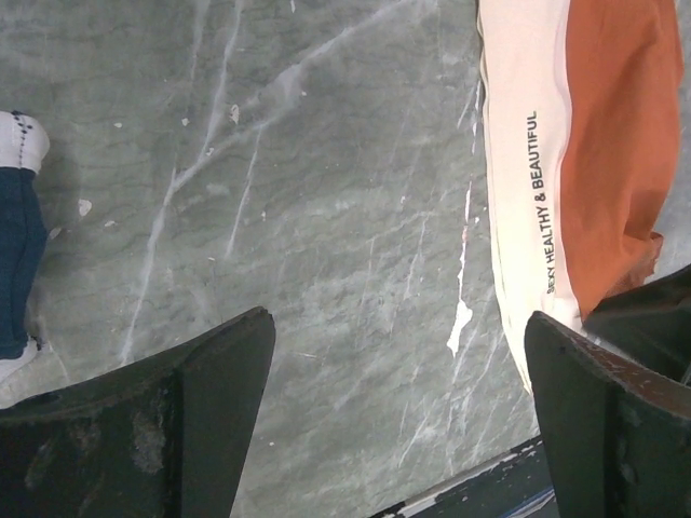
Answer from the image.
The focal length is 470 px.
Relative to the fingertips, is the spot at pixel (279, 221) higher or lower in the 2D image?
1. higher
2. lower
1.
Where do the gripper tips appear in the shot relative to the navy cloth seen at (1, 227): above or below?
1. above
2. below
2.
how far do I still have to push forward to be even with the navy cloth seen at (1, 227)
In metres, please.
0.014 metres
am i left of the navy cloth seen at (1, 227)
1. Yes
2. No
2.
